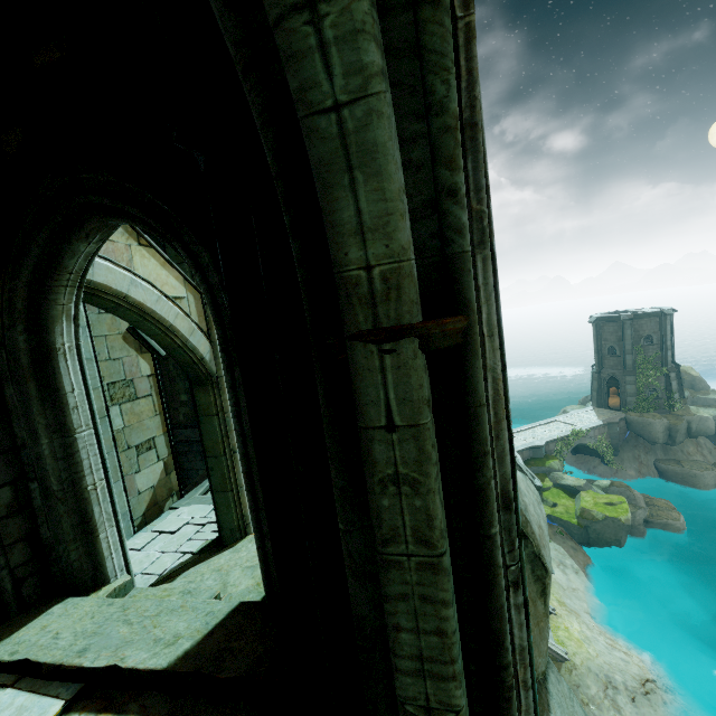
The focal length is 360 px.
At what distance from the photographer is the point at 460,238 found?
4.45ft

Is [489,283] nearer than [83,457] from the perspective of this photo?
Yes

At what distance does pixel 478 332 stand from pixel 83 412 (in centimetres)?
532

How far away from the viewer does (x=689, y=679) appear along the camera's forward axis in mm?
16469

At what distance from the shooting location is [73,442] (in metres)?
4.59

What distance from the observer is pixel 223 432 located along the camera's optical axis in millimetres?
8172

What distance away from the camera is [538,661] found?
3.03 meters

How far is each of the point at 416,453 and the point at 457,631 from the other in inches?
32.9

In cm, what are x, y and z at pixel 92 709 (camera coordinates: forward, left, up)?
(325, 241, -319)

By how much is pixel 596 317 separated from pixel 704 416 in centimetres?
1270

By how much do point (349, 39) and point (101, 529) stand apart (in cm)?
601

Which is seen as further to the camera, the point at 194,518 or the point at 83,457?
the point at 194,518

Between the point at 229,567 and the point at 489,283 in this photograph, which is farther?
the point at 229,567

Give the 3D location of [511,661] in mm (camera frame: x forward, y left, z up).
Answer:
(1617, -695, -1372)

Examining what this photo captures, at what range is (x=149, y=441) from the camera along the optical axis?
11.1 m

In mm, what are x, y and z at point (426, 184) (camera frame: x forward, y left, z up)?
(1350, -259, 656)

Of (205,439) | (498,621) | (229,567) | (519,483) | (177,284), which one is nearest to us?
(498,621)

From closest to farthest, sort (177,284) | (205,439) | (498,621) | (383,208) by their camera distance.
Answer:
(383,208) < (498,621) < (177,284) < (205,439)

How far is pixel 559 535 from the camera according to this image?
989 inches

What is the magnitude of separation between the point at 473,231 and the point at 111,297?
6340mm

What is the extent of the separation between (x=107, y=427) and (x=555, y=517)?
2820 cm

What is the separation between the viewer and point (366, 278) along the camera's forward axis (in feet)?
4.36

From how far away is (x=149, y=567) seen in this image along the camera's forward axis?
27.7 ft
